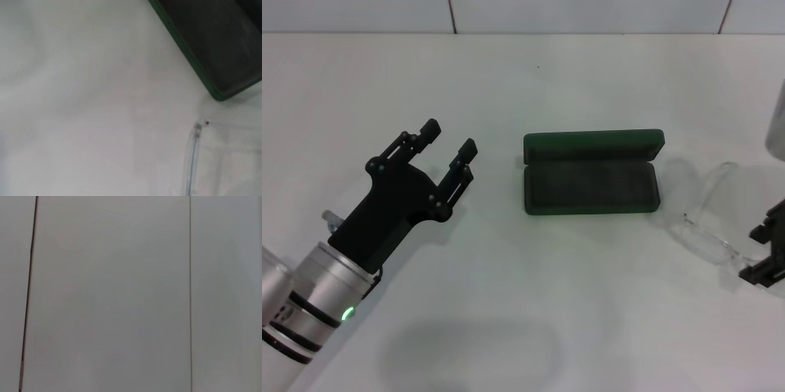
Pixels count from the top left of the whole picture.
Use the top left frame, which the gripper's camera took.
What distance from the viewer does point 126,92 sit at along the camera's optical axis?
0.26m

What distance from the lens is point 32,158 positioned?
0.805ft

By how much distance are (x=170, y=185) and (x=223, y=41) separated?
0.515 feet

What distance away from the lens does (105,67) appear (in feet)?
0.90

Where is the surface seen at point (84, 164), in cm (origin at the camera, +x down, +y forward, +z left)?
(6.3, 24.2, 4.7)

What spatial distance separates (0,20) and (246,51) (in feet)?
0.92

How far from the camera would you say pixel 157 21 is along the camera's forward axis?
288mm

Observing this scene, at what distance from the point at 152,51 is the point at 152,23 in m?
0.04

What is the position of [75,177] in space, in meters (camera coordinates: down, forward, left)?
(0.075, 0.239, 0.056)

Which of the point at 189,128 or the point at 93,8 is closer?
the point at 189,128

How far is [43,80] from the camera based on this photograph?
270 millimetres

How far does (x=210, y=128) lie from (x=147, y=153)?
6.7cm

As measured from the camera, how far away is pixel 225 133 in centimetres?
24.5

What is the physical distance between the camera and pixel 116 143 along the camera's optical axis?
0.25 metres

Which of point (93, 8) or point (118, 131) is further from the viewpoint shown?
point (93, 8)

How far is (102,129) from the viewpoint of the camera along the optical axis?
25.2 cm
